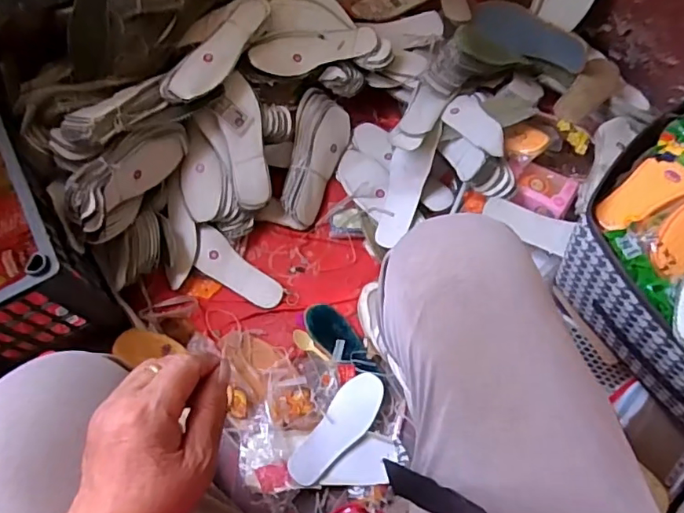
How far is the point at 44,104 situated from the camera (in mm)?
765

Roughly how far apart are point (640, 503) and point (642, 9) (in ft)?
2.908

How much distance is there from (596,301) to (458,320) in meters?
0.346

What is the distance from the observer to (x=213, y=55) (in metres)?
0.824

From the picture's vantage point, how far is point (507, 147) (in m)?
0.806

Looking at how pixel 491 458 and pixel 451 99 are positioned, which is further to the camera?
pixel 451 99

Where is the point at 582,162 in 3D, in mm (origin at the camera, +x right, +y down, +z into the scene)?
(380, -149, 839)

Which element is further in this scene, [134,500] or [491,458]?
[491,458]

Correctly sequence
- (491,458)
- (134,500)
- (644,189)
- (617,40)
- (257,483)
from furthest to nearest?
(617,40)
(257,483)
(644,189)
(491,458)
(134,500)

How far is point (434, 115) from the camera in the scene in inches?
32.84

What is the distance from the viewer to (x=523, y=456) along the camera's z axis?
0.355 meters

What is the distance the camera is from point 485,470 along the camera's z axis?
0.362 meters

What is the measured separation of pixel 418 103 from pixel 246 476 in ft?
2.004

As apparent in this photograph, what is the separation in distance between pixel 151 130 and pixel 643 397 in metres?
0.798

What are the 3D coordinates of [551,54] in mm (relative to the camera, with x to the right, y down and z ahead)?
(377, -364, 946)

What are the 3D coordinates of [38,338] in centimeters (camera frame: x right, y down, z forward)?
(-41.2, 11.0, 72.2)

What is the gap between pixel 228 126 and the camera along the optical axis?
0.855m

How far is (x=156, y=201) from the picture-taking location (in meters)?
0.870

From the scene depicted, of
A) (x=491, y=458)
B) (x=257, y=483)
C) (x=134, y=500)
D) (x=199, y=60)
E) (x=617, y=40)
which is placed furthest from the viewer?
(x=617, y=40)

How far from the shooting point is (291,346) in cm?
83.2

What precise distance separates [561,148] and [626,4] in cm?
33.6

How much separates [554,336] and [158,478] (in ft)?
0.879

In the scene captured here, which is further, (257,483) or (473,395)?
(257,483)
